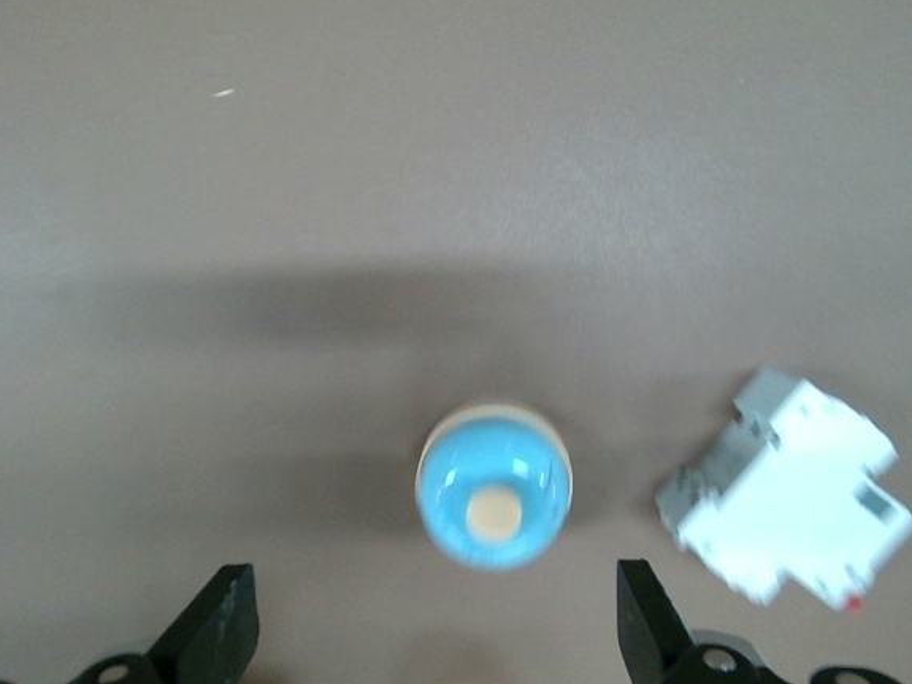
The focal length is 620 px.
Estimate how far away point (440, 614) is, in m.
0.269
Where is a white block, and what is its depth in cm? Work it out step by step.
Location: (790, 489)
Edge pixels: (727, 583), (862, 414)
Span in the image = sqrt((862 - 727)^2 + (583 - 414)^2) = 216 px
Actual span: about 7.8 cm
Distance from the camera = focal length * actual span / span in the image = 620 * 7.8 / 216 = 22.4 cm
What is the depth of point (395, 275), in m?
0.249
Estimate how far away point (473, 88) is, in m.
0.238
